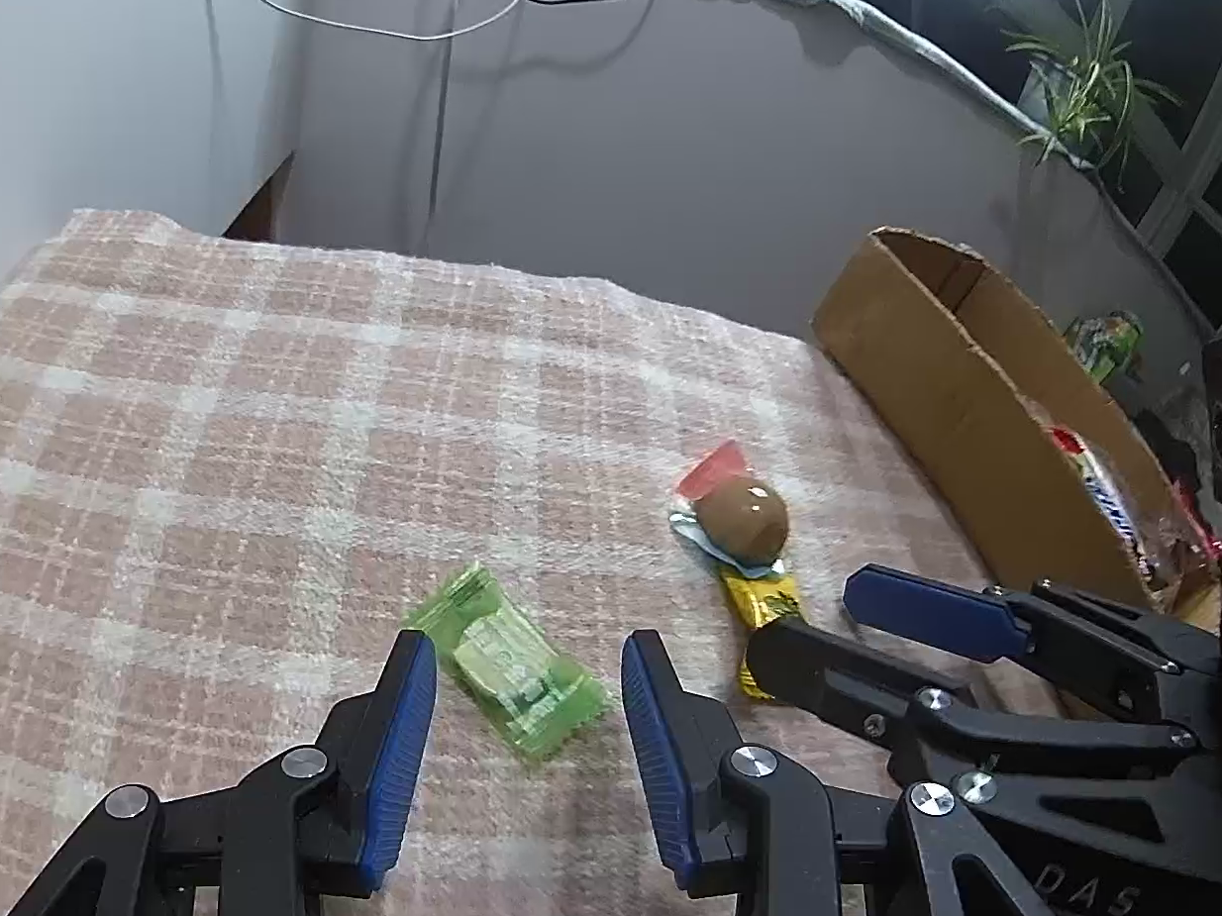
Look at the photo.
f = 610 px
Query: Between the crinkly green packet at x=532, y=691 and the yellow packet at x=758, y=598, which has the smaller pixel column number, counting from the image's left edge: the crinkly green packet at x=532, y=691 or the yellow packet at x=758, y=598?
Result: The crinkly green packet.
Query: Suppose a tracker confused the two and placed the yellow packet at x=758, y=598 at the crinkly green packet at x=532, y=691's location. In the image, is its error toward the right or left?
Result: Left.
